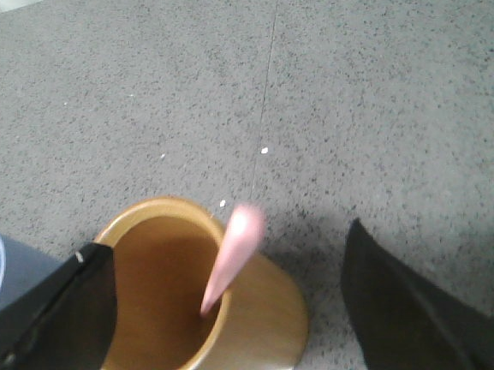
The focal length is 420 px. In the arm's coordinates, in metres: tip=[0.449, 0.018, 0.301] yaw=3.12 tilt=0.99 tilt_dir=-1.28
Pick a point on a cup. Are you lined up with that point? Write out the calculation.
Cup: pixel (165, 239)
Spot straight below the gripper: (357, 351)
Offset right in the picture ~ -0.073 m
Offset up in the picture ~ 0.048 m
Picture right, in the arm's axes = (cos(yaw), sin(yaw)) = (cos(3.12), sin(3.12)) = (-1.000, 0.022)
Picture up, in the arm's axes = (-sin(yaw), cos(yaw)) = (-0.022, -1.000)
Move = offset right * picture right + offset up * picture up = -0.073 * (-1.000, 0.022) + 0.048 * (-0.022, -1.000) = (0.072, -0.050) m
Goal = tip + move = (0.449, 0.018) + (0.072, -0.050) = (0.521, -0.032) m
Distance to move = sqrt(0.072**2 + (-0.050)**2) = 0.088 m
Lined up (within 0.02 m)? 0.088 >= 0.02, so no
